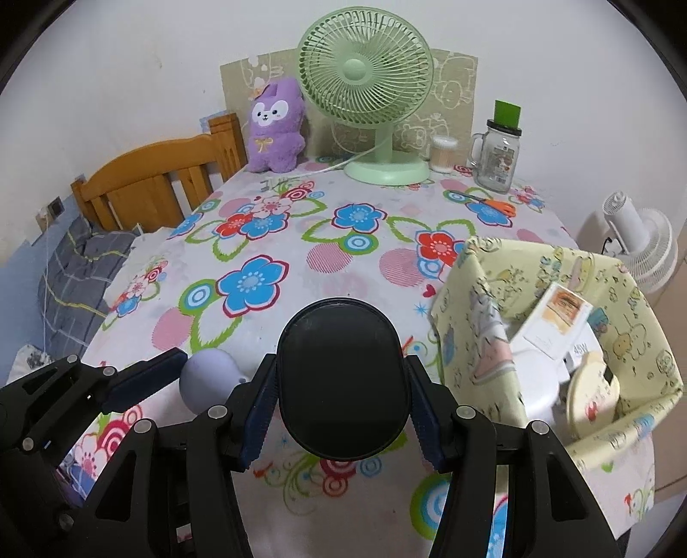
What distance is the yellow printed fabric basket @ (537, 258) from the camera at in centimetres? No need to be exact. Answer: about 16 cm
Tell me if the wooden headboard @ (150, 180) is farther away than the white box @ (558, 320). Answer: yes
Compare the depth of the green desk fan @ (365, 73) and pixel (454, 207). Which is farther? Answer: pixel (454, 207)
